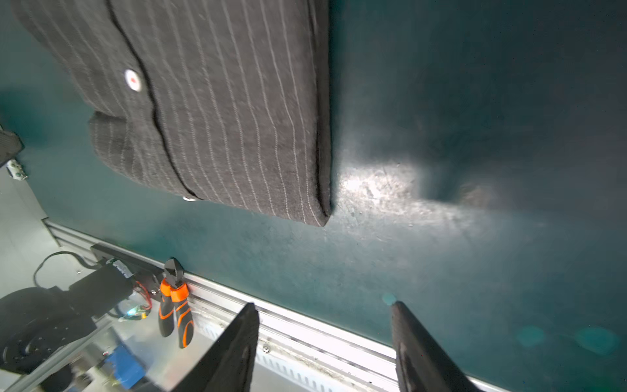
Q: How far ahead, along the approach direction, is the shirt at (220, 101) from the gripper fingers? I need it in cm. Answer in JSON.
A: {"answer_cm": 7.0}
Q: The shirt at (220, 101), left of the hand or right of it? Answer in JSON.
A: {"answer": "left"}
